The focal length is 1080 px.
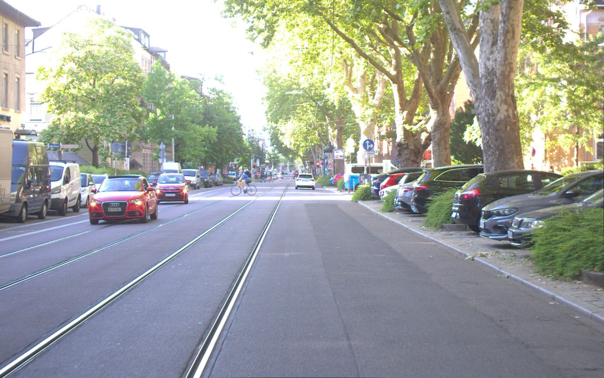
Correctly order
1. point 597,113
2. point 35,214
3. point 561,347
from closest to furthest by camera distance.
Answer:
point 561,347 < point 35,214 < point 597,113

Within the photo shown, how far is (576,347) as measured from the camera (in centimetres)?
959

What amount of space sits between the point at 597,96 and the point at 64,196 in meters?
36.7

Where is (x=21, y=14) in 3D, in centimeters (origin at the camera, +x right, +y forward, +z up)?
(-1492, 5768, 905)

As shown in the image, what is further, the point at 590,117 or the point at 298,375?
the point at 590,117

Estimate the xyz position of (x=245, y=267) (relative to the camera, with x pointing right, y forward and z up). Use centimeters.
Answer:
(-86, 1704, -129)

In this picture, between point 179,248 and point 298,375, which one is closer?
point 298,375

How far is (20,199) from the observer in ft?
114

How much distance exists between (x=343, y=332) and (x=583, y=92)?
54294 millimetres

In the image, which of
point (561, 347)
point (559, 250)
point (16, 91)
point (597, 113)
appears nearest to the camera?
point (561, 347)

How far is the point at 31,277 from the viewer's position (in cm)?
1562

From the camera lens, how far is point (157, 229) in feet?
92.6

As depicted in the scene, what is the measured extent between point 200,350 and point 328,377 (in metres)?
1.62

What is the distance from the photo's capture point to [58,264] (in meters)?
17.7

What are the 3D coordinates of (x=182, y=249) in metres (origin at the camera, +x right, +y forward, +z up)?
(-2.28, 20.87, -1.25)

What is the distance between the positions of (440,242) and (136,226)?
375 inches

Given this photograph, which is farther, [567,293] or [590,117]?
[590,117]

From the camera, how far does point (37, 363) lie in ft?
28.5

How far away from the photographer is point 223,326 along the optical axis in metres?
10.8

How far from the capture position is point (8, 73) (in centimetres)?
5583

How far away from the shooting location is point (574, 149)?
71.0m

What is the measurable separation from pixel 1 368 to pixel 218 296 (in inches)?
191

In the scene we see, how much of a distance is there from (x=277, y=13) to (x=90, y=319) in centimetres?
3756
